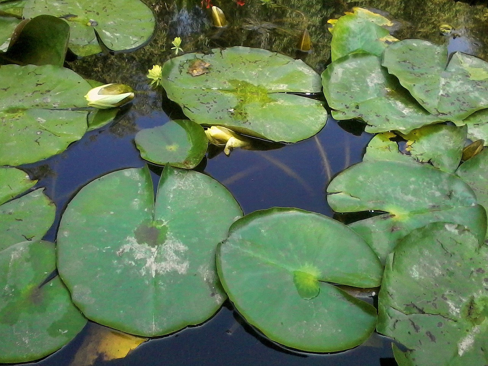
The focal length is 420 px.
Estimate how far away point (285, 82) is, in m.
0.613
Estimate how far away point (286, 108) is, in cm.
57.8
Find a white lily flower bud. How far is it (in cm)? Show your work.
Position in the image: (109, 95)
Endpoints: (86, 99), (133, 92)
Apparent size = √((133 - 86)² + (99 - 92)²) = 48 px
Actual size ≈ 6.5 cm
Distance from the camera = focal length × actual size / apparent size = 420 × 6.5 / 48 = 56.9 cm
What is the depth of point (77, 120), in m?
0.554
